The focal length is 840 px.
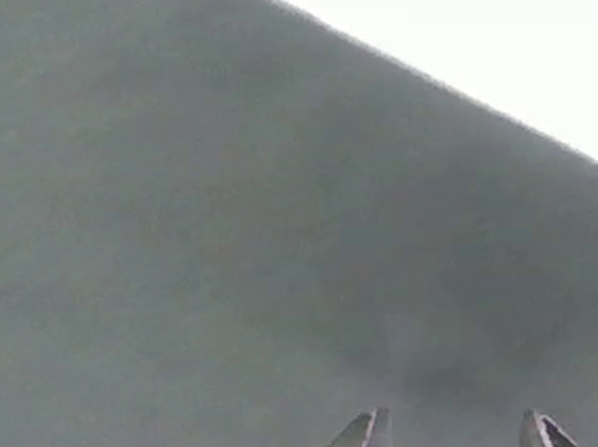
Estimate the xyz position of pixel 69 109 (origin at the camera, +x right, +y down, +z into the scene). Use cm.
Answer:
(-3.4, -1.7, 13.8)

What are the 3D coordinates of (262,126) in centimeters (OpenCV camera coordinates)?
(-0.5, -1.5, 13.6)

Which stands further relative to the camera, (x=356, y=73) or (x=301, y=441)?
(x=301, y=441)

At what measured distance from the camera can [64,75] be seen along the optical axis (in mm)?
135

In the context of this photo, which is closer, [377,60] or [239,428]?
[377,60]

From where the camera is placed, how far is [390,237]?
5.65 inches

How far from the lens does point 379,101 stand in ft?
0.431

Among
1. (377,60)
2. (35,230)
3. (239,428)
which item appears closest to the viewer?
(377,60)

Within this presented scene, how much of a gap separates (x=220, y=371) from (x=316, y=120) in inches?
2.17

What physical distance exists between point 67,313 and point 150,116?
0.044m

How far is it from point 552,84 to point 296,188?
0.044m

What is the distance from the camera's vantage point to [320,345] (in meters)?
0.157

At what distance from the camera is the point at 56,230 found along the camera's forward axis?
0.492 feet

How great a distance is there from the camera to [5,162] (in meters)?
0.144

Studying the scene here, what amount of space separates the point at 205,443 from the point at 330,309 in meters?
0.044

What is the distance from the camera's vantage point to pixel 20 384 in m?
0.169

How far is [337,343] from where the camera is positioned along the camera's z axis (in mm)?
157

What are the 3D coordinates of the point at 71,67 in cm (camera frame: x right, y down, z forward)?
(-3.3, -2.2, 13.5)

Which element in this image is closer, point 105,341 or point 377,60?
point 377,60

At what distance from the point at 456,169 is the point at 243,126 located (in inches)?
1.34

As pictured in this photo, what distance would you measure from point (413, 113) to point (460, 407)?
63 millimetres

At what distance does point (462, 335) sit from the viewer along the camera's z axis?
0.501 feet

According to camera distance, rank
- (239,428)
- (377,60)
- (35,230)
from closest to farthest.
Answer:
1. (377,60)
2. (35,230)
3. (239,428)
